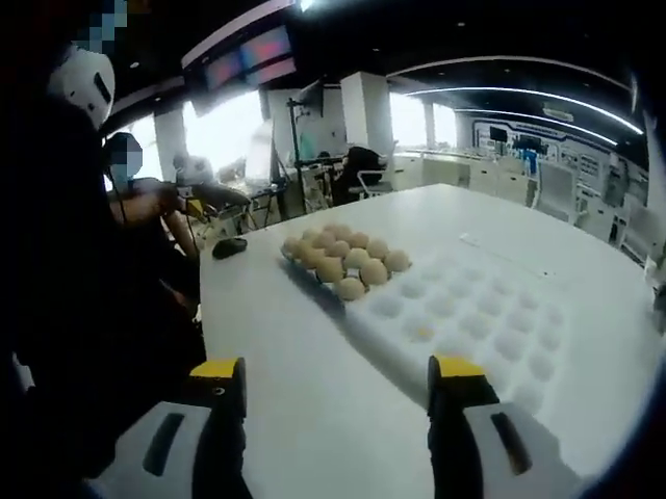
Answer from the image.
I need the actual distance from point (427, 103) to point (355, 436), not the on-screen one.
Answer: 645.8 cm.
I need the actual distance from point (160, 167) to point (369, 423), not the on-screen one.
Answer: 494.7 cm.
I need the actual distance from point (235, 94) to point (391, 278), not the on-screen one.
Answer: 83.7 cm.
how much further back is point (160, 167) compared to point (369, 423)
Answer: 288.9 cm.
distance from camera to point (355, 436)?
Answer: 15.3 cm.
